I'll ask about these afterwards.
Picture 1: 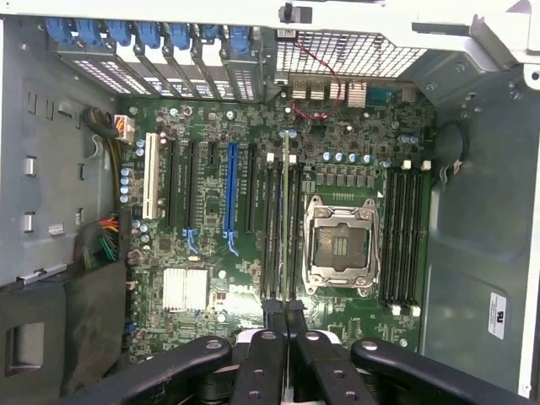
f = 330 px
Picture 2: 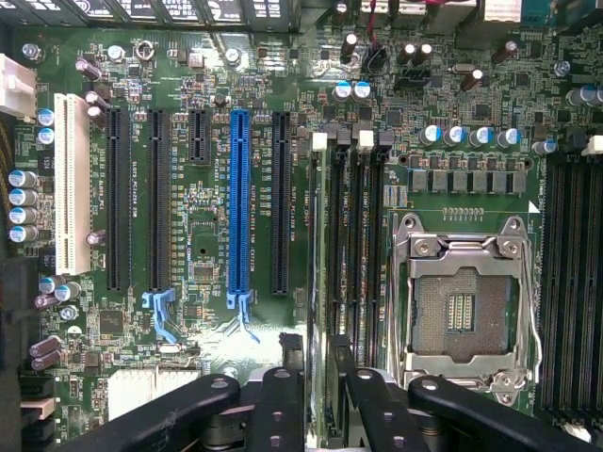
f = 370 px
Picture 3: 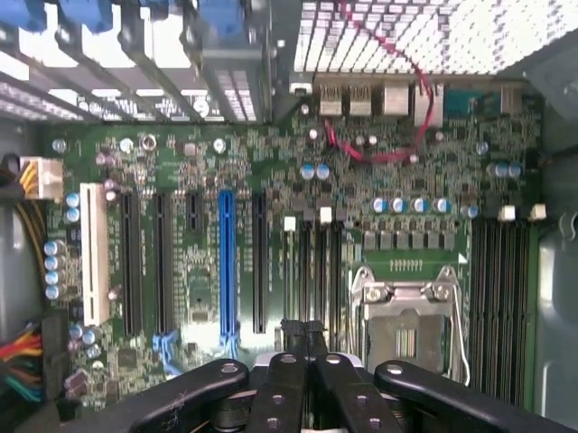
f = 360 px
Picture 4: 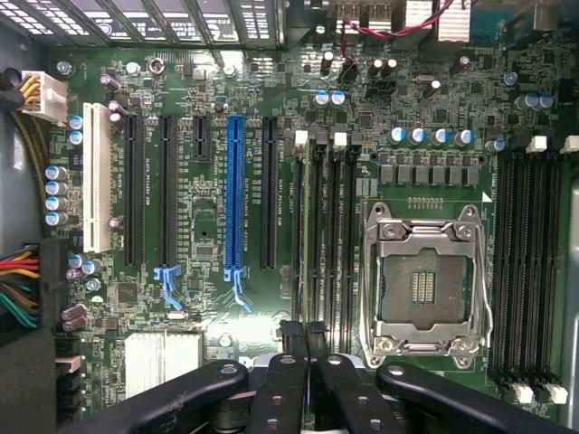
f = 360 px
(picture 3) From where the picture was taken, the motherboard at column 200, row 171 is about 230 millimeters away.
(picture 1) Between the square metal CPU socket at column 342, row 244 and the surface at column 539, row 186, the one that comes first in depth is the surface at column 539, row 186.
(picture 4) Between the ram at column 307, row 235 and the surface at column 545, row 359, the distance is 170 millimeters.
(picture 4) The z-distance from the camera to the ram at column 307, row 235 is 221 millimeters.
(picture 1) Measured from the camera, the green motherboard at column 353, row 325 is 350 millimeters away.
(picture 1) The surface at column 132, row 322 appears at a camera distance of 348 millimeters.
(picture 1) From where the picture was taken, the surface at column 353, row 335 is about 350 millimeters away.
